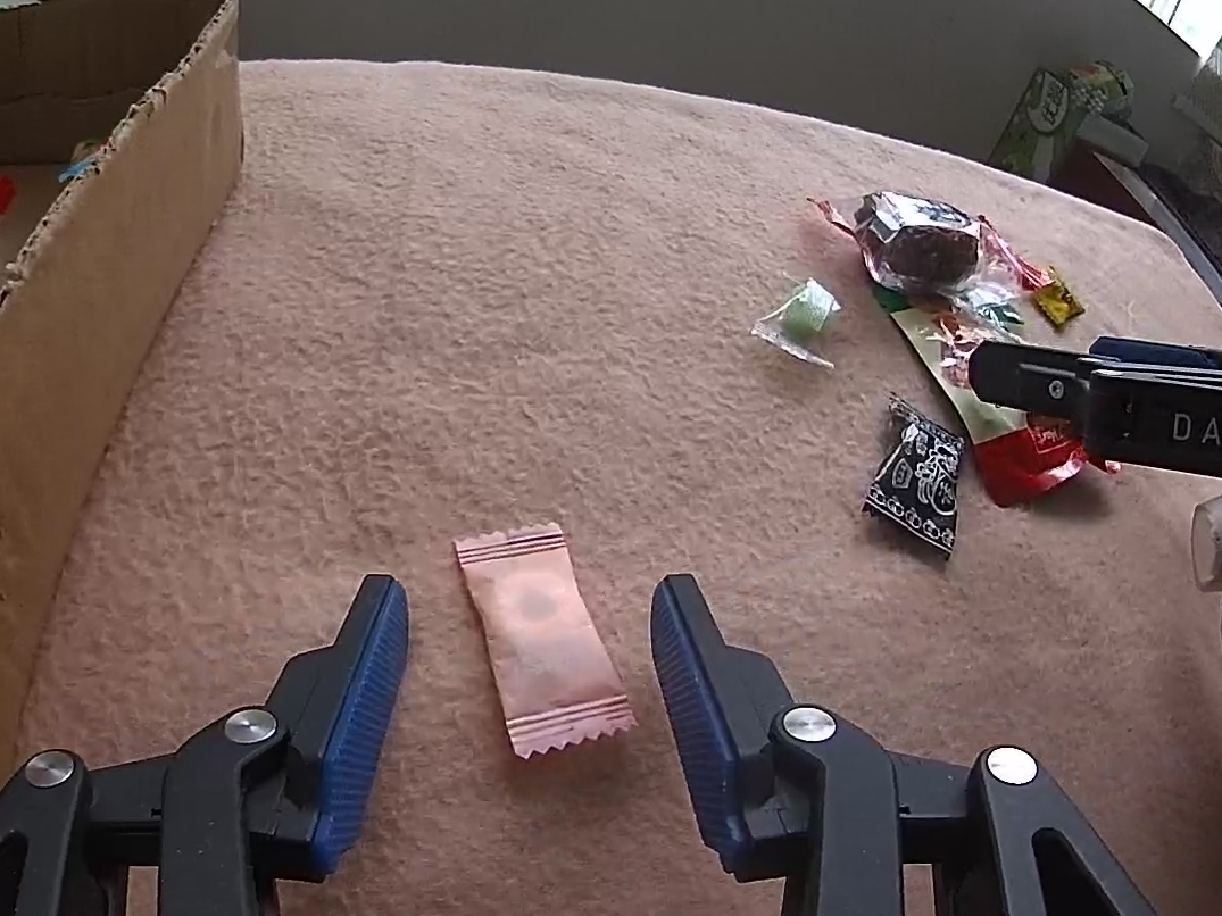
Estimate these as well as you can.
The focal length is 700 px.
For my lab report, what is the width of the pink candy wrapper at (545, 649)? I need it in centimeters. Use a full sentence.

The true width of the pink candy wrapper at (545, 649) is 2.1 cm.

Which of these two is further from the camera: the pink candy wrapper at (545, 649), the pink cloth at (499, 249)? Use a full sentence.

Of the pink candy wrapper at (545, 649) and the pink cloth at (499, 249), the one sitting further away is the pink cloth.

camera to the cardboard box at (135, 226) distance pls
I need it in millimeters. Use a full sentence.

The distance between the lens and the cardboard box at (135, 226) is 125 mm.

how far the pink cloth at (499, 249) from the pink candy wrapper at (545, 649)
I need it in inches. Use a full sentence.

The 3D distance between the pink cloth at (499, 249) and the pink candy wrapper at (545, 649) comes to 4.7 in.

